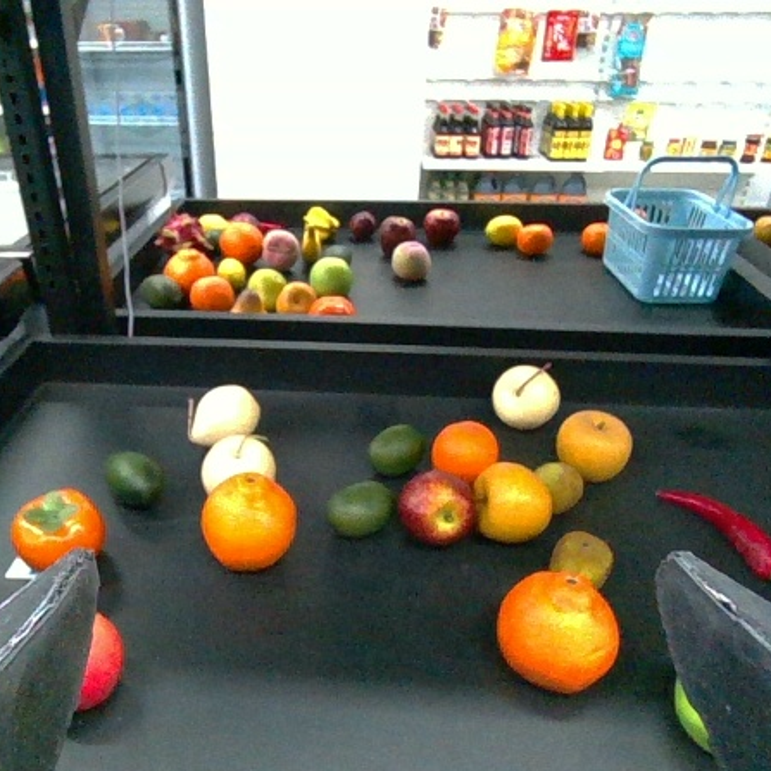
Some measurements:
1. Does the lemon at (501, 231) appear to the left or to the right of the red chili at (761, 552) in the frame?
left
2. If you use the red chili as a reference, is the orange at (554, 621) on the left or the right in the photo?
left
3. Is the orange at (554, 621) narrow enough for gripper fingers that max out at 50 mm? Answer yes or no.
no
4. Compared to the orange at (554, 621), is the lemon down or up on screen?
up
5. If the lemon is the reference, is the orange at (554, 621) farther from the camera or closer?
closer
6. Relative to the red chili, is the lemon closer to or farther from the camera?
farther
